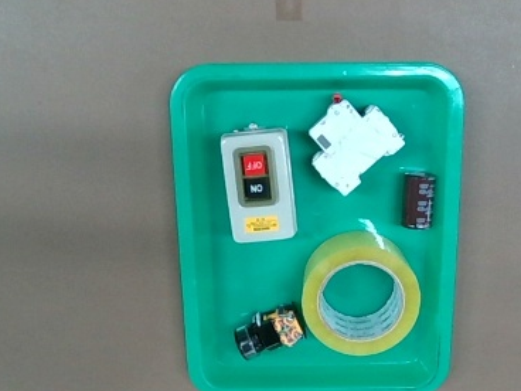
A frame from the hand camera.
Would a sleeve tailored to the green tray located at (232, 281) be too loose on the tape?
Yes
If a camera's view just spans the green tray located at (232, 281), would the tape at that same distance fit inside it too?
Yes
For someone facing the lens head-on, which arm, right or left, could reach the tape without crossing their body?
Left
